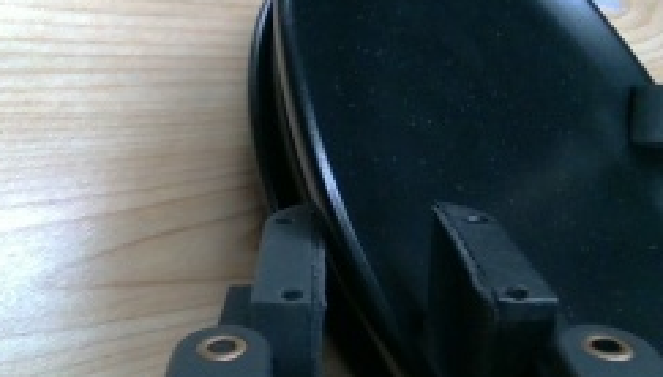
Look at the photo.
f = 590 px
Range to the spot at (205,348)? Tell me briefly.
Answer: Approximately 6.8 cm.
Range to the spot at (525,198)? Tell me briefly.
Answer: Approximately 19.8 cm.
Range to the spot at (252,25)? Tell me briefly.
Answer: Approximately 19.6 cm.
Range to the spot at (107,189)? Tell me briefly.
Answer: Approximately 14.0 cm.
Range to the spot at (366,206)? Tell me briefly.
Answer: Approximately 14.3 cm.
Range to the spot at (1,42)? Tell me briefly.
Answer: Approximately 14.1 cm.
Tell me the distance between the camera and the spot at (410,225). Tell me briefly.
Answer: The camera is 15.4 cm from the spot at (410,225).
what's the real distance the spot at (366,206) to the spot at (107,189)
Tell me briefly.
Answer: Approximately 6.2 cm.
